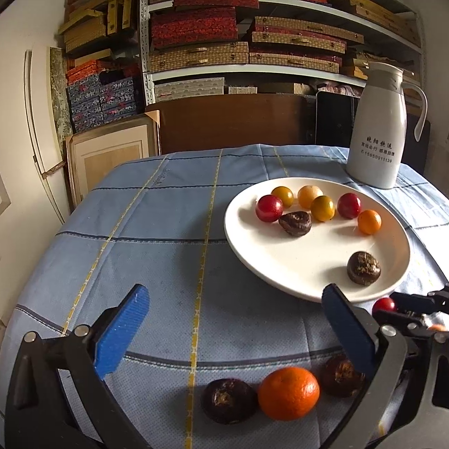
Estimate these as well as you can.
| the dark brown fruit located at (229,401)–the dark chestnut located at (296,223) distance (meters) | 0.218 |
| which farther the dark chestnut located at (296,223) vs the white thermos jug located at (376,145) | white thermos jug |
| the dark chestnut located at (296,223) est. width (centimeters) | 4.1 |
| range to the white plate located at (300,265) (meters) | 0.235 |
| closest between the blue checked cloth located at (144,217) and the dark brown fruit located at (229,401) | dark brown fruit |
